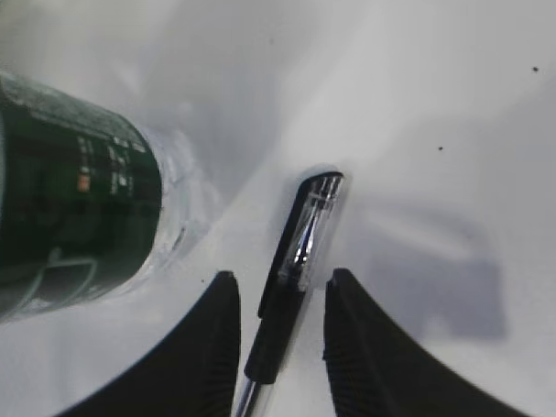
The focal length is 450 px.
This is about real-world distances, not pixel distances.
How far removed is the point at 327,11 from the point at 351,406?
0.121 meters

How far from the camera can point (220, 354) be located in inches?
3.61

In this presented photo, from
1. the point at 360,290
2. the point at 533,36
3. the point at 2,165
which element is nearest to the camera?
the point at 2,165

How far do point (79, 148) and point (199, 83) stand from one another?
72 mm

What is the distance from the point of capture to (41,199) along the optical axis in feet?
0.280

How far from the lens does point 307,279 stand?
0.472ft

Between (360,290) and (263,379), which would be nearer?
(360,290)

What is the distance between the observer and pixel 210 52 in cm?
15.9

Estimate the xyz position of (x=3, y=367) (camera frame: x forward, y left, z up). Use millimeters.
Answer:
(175, 104, -60)

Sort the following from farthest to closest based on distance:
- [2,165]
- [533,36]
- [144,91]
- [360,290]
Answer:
1. [144,91]
2. [533,36]
3. [360,290]
4. [2,165]

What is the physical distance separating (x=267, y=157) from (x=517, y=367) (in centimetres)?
9.8

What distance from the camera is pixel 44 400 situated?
17.0 centimetres

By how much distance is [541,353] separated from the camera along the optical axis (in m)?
0.130

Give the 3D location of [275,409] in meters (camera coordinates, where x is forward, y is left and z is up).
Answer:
(0.148, 0.001, -0.064)

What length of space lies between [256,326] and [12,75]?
10.0 cm

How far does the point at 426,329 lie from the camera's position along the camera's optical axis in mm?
138

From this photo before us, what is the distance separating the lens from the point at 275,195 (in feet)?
0.495

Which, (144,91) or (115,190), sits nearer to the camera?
(115,190)

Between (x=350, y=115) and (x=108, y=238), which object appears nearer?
(x=108, y=238)

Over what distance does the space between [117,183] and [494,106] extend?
0.110 meters

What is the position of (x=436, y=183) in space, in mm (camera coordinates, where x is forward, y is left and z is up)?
(138, -49, 8)

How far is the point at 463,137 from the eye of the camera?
0.137 meters
